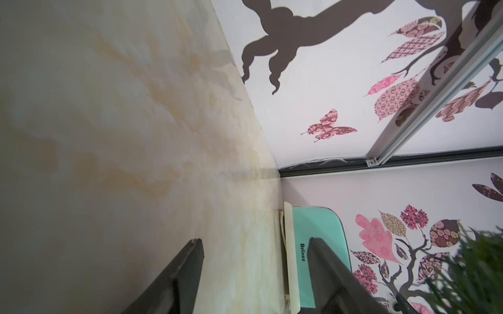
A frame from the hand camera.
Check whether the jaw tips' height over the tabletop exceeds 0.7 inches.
Yes
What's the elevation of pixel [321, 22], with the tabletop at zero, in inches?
~5.6 inches
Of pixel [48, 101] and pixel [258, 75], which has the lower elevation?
Pixel [48, 101]
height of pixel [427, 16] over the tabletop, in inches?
~12.3 inches
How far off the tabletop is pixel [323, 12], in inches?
~5.7 inches
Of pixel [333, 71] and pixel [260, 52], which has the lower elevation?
Pixel [260, 52]
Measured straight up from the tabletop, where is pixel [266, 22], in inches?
~2.1 inches
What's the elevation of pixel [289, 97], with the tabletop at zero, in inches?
~3.3 inches
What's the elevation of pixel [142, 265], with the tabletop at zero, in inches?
~0.0 inches
